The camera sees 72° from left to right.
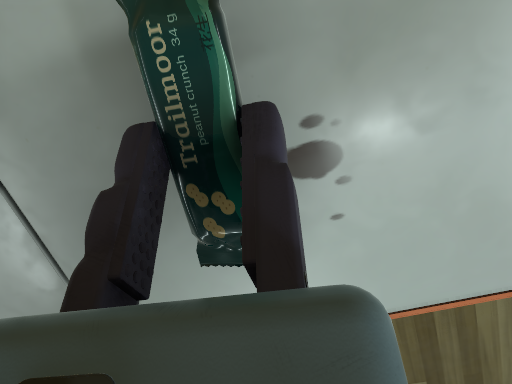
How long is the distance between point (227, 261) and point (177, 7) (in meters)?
0.091

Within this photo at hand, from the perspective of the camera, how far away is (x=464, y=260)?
8.12 inches

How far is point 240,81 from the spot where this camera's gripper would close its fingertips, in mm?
63

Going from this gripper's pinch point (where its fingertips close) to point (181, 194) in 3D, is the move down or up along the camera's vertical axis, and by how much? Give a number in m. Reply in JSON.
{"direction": "down", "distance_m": 0.024}

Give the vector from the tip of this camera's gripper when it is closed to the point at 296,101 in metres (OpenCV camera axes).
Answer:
(0.024, -0.022, 0.057)

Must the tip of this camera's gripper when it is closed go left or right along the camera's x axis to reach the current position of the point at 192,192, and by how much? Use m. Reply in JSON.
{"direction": "left", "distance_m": 0.018}

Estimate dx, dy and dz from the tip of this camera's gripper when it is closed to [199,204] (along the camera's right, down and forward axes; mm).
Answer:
(-16, 27, 7)

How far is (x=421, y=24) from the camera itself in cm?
15.5

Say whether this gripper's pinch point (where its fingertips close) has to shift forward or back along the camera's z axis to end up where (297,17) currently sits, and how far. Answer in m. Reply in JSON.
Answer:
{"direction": "forward", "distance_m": 0.041}

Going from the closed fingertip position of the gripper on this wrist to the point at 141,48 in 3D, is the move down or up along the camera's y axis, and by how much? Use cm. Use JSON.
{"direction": "up", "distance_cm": 1.9}

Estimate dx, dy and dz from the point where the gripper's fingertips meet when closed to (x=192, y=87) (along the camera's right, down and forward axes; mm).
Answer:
(-16, -9, -11)

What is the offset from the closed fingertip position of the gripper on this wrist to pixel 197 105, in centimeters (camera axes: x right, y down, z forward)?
(-1.4, -0.4, -0.9)

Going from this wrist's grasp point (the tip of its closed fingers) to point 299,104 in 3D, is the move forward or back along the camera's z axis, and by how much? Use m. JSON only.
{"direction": "forward", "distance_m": 0.058}

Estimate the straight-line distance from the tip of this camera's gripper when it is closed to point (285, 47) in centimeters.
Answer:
6.7

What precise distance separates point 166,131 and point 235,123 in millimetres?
23

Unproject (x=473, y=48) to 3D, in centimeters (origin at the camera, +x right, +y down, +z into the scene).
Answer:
(9.8, -6.5, 15.8)

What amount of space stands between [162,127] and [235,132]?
0.078ft

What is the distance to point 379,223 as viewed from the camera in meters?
0.200

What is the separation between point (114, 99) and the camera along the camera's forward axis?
0.180 meters

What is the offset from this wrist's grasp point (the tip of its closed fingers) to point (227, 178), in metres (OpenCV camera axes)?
(-0.006, 0.018, 0.001)
